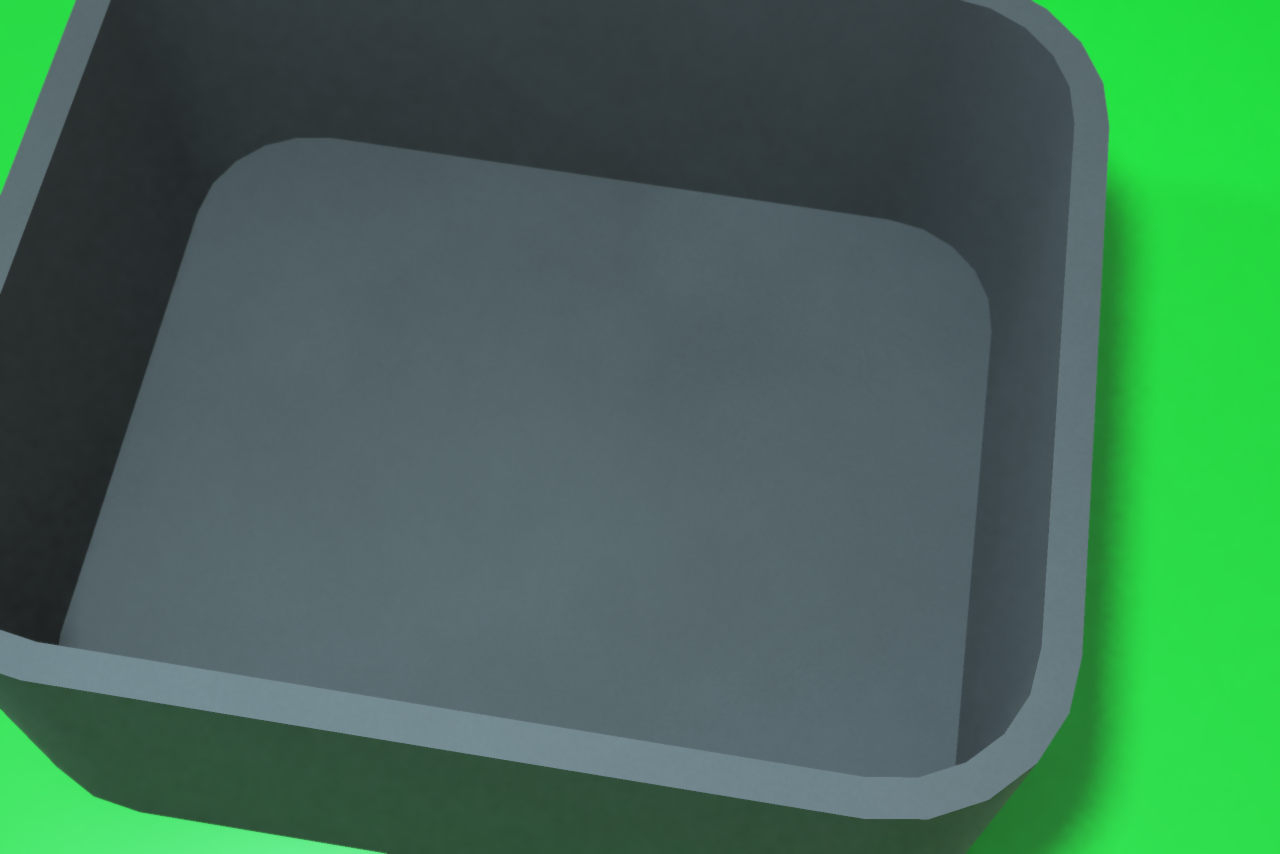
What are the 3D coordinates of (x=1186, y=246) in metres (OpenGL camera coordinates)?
(0.118, 0.039, -0.385)

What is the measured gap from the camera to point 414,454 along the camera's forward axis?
0.355 metres

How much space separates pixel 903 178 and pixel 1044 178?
4.6 centimetres

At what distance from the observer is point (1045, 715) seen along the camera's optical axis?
259 millimetres

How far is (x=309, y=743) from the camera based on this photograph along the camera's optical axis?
0.863ft

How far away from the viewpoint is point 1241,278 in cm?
38.1

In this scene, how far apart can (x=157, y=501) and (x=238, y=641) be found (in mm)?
34

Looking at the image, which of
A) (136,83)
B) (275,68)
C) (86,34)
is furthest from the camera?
(275,68)

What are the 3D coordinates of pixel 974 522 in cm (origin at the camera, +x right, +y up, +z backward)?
(6.6, -1.9, -35.1)

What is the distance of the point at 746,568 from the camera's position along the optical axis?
34.6 cm

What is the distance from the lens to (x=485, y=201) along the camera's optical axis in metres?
0.382

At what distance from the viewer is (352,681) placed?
0.334 m

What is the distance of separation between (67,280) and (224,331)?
0.056 meters

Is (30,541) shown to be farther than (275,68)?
No

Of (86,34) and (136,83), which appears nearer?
(86,34)

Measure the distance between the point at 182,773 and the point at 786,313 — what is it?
154 millimetres

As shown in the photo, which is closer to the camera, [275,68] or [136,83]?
[136,83]

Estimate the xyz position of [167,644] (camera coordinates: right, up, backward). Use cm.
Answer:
(-8.9, -4.1, -33.6)

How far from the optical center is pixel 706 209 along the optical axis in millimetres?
383

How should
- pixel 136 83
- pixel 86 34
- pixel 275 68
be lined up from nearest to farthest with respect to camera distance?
pixel 86 34 < pixel 136 83 < pixel 275 68

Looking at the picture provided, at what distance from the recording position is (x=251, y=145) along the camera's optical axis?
38.5 centimetres

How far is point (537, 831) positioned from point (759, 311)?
12.9cm

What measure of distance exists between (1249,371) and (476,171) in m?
0.169
